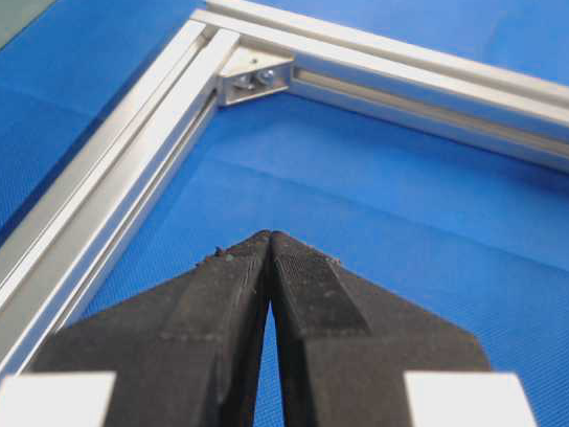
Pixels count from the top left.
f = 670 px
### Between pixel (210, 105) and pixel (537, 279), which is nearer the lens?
pixel (537, 279)

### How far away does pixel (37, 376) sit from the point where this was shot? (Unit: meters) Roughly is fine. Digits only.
0.07

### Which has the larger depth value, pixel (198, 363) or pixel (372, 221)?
pixel (372, 221)

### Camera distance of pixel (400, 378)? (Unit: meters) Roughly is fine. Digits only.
0.07

